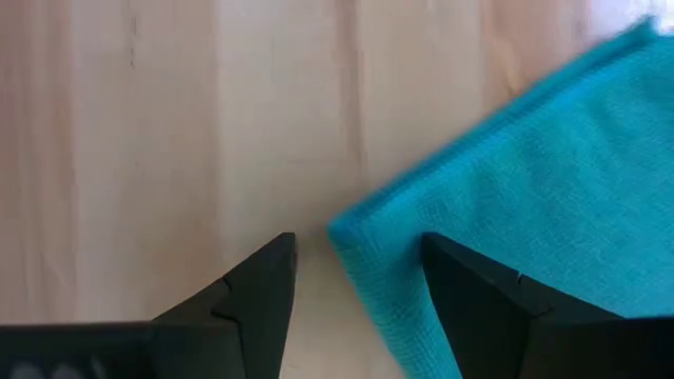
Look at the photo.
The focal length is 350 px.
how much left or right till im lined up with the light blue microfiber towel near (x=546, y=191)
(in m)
0.061 to the right
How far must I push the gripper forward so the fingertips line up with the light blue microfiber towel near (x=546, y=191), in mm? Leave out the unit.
12
